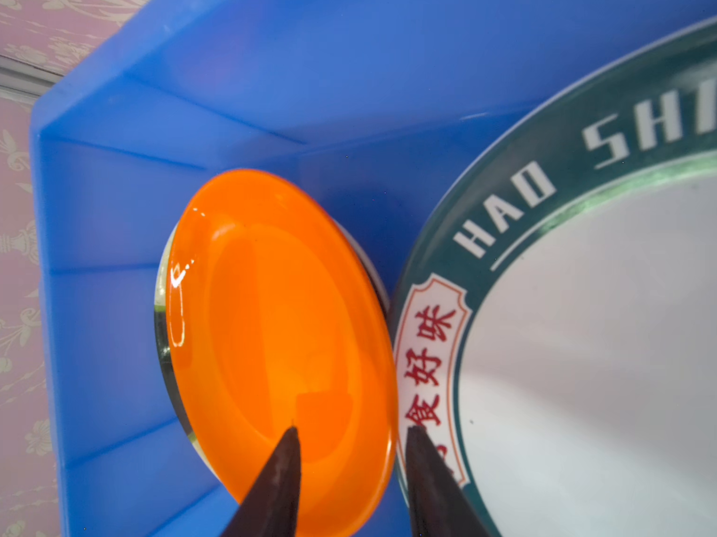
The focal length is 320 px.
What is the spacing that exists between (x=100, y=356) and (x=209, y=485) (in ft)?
0.386

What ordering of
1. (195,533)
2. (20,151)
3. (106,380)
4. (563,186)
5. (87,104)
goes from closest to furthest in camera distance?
(563,186) → (87,104) → (106,380) → (195,533) → (20,151)

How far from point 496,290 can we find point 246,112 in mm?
110

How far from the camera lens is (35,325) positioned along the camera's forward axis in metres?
0.461

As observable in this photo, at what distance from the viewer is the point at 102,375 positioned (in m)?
0.174

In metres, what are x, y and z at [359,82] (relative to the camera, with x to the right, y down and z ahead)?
(0.000, -0.055, 0.099)

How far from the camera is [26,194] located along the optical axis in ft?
1.452

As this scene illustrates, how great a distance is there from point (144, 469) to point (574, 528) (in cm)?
22.2

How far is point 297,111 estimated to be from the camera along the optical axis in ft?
0.395

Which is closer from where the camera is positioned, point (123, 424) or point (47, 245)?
point (47, 245)

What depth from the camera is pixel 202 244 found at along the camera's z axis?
163 mm

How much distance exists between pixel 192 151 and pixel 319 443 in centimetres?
15.5

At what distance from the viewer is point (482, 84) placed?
10.2 cm

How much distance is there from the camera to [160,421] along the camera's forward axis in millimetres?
199

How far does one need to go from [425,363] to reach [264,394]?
95 mm

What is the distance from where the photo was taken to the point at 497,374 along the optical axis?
0.376 ft

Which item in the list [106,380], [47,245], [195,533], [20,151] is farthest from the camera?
[20,151]

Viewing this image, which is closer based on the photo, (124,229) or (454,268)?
(454,268)

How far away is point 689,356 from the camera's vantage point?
9.0 cm

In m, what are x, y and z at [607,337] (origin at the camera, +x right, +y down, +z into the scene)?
(0.076, 0.020, 0.100)

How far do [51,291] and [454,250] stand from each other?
193 millimetres

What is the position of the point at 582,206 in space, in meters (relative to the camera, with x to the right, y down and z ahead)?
(0.065, -0.017, 0.093)

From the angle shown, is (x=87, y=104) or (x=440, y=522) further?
(x=87, y=104)
